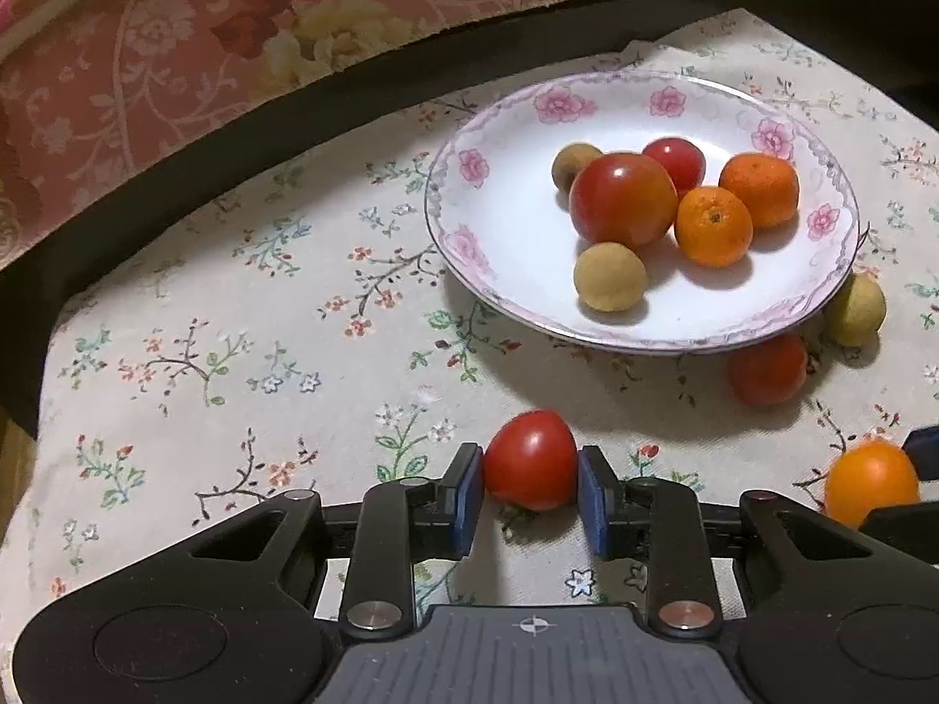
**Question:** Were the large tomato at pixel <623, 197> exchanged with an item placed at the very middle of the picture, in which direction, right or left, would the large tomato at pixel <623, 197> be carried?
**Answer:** Left.

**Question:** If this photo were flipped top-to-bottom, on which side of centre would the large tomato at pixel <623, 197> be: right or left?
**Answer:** Right.

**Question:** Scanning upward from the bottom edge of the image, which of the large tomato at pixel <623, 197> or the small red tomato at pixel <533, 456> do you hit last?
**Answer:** The large tomato.

